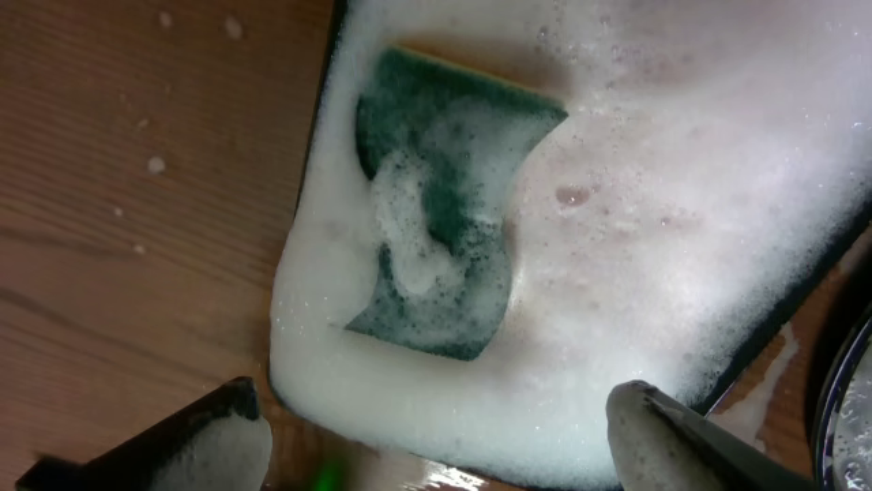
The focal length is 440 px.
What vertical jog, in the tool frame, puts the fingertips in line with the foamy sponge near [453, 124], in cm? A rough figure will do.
4 centimeters up.
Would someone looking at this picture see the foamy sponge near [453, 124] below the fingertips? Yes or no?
No.
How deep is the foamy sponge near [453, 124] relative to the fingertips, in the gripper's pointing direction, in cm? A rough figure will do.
8 centimeters.
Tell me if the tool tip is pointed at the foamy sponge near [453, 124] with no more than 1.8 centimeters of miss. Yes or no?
No.
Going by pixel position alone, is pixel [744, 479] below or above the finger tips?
Below.
